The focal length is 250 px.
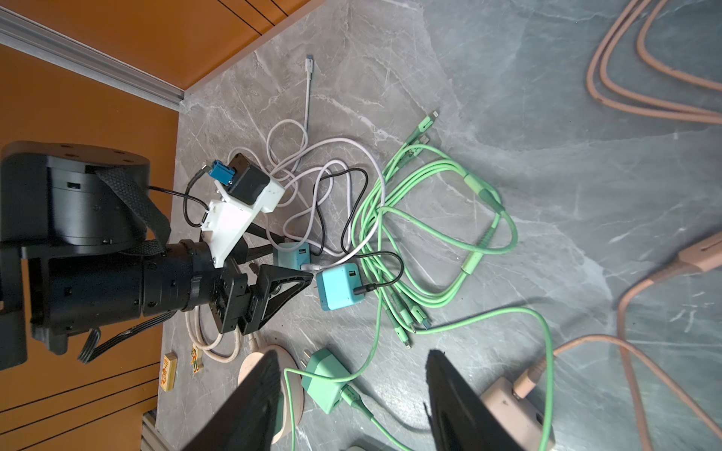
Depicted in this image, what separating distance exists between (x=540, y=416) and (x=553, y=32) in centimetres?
27.4

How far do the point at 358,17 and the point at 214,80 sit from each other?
35.8 centimetres

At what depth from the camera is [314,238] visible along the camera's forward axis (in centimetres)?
33.0

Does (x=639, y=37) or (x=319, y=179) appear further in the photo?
(x=319, y=179)

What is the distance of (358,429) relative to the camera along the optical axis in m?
0.272

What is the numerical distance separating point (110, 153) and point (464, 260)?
0.946ft

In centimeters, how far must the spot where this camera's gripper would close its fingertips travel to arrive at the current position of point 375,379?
20.4

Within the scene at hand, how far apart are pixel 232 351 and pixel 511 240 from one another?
42.8cm

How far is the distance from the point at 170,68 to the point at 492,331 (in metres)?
0.757

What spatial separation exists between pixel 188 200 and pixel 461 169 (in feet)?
1.821

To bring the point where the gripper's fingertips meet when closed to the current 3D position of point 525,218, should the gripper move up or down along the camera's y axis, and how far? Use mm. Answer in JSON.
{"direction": "up", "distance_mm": 50}

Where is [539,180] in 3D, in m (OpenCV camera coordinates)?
(0.147, -0.027, 0.199)

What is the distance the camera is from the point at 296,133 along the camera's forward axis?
0.367 m

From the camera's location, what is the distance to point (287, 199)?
0.365 m

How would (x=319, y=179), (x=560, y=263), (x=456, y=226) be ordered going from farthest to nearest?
(x=319, y=179) → (x=456, y=226) → (x=560, y=263)

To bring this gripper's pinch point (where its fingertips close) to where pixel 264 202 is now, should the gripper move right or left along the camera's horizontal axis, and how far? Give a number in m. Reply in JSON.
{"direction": "left", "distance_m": 0.081}

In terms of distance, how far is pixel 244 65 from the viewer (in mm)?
461

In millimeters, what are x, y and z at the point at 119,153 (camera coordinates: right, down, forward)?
(-175, -45, 190)

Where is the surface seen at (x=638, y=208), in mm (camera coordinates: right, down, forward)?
(190, -5, 168)

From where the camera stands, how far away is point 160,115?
0.635 metres

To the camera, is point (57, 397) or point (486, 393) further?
point (57, 397)

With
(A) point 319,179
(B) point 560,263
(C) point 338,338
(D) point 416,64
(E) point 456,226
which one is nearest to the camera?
(B) point 560,263

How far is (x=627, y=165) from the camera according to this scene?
0.172 m

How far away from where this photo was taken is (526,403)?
0.183m

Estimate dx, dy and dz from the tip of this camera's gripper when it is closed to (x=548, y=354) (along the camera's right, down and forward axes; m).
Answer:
(0.128, 0.033, 0.070)

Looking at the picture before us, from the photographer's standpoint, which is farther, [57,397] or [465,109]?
[57,397]

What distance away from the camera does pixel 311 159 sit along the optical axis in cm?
34.5
